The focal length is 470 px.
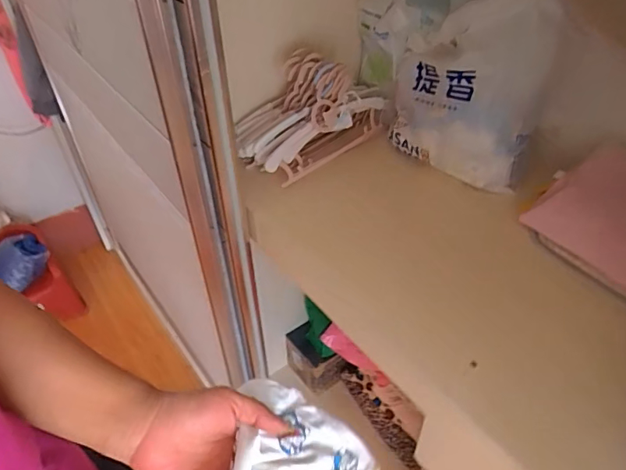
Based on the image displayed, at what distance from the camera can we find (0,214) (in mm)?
1620

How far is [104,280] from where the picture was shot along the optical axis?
200.5cm

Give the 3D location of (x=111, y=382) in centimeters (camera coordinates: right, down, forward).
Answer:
(-16.7, 12.2, 39.1)

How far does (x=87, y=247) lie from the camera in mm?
1944

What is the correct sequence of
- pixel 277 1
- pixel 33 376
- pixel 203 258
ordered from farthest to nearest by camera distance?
pixel 277 1 → pixel 203 258 → pixel 33 376

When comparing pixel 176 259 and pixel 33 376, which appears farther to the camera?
pixel 176 259

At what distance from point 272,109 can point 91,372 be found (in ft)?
1.843

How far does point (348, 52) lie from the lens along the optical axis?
909 millimetres

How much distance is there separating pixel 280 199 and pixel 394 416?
2.249ft

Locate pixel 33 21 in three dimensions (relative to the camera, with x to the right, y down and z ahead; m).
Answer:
(-0.729, -0.558, 1.239)

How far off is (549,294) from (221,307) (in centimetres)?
55.1

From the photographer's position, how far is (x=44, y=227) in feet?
6.188

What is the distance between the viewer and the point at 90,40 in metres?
0.840

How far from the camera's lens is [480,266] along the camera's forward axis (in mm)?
697

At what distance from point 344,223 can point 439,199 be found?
15.9 cm

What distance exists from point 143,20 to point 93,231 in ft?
5.042

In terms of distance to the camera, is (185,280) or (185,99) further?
(185,280)

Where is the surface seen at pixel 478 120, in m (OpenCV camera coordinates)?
(0.249, -0.173, 0.711)

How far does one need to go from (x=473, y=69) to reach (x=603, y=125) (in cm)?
23.3

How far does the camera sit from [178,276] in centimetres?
183.3

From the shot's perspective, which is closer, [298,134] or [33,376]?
[33,376]

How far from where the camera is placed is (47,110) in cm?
142.6

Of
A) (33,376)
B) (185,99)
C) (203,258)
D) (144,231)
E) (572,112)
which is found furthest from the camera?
(144,231)
